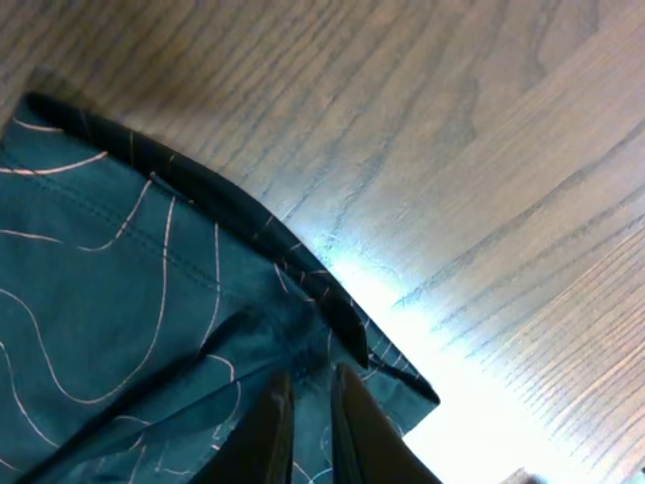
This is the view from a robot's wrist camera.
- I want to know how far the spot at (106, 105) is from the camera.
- 13.7 cm
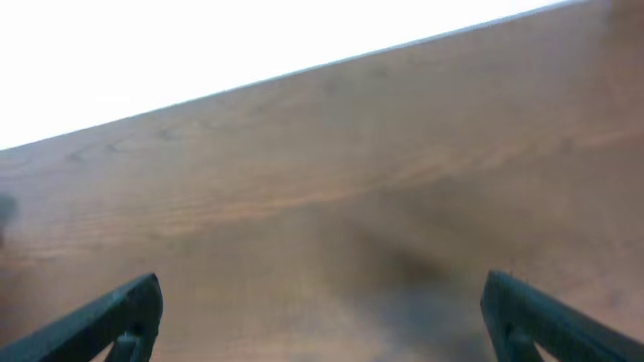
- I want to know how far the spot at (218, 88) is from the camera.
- 66.2 cm
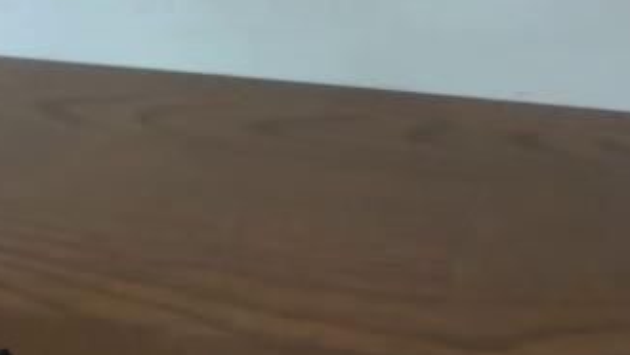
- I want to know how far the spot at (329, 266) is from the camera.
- 37.8 cm
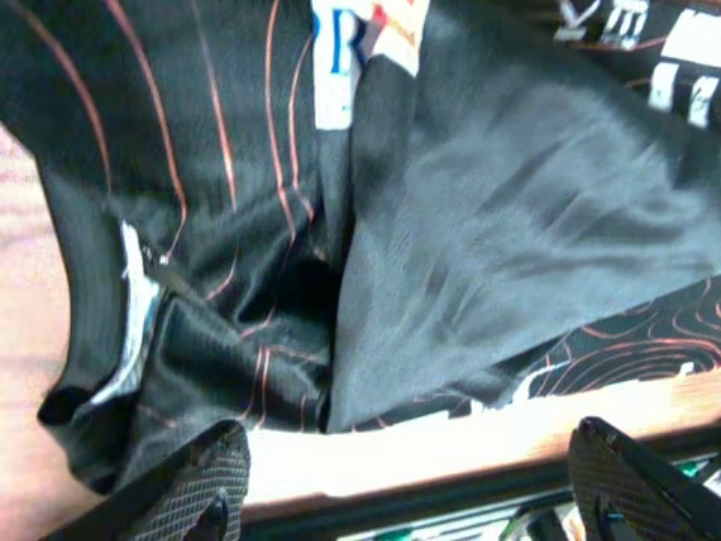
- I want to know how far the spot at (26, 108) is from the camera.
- 11.2 cm
